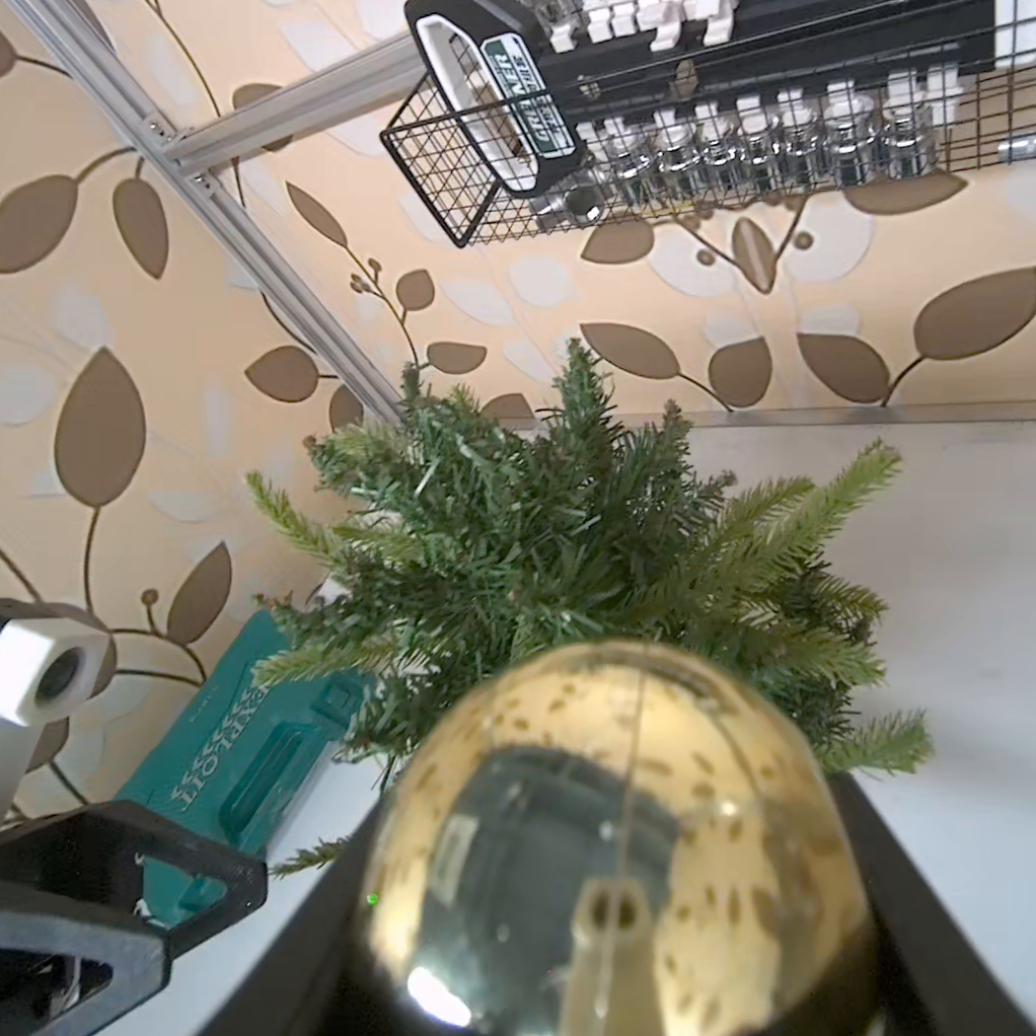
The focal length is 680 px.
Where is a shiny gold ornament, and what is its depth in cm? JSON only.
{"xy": [670, 941], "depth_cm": 5.9}
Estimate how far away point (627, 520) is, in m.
0.279
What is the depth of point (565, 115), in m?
0.391
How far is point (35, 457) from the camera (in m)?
0.671
